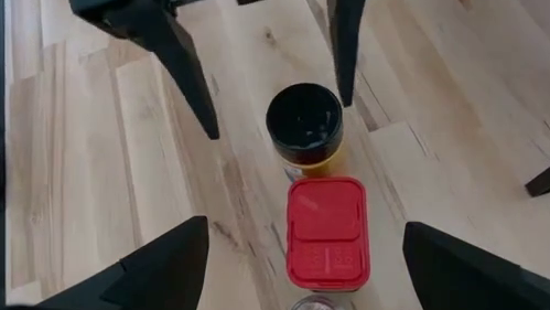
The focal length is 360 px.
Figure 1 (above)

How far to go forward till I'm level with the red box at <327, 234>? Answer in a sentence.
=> The along-axis distance from the fingertips to the red box at <327, 234> works out to 89 mm.
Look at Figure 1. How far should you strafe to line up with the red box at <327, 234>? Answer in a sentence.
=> Compared with the fingertips, the red box at <327, 234> sits off to the side by 20 mm right.
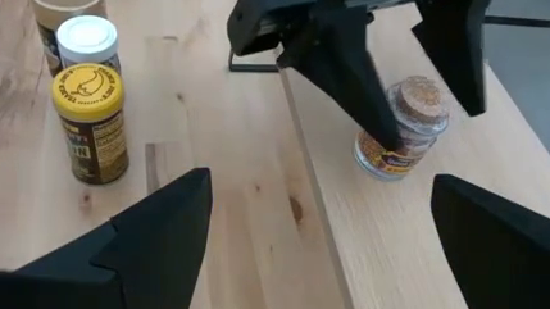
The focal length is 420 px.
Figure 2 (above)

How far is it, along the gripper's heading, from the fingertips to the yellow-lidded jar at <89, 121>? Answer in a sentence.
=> The yellow-lidded jar at <89, 121> lies ahead of the gripper tips, along the gripper axis, by 183 mm.
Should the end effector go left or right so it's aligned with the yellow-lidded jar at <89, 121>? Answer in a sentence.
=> To line up with the yellow-lidded jar at <89, 121>, the gripper must shift left.
